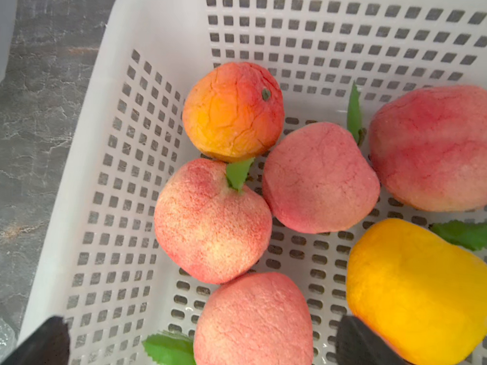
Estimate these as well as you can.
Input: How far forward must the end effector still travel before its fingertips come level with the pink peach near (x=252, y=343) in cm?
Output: 4.7
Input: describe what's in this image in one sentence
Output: A wrist-camera view looks down into a white perforated basket holding pink and yellow-orange fruit, some with green leaves, on a grey surface, with dark gripper tips at the bottom edge.
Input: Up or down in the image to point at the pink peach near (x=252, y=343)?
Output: down
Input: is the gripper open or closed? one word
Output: Open
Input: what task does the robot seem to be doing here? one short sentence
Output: It seems to be picking fruit out of a basket or placing fruit into it.
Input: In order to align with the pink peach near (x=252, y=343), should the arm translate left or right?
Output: right
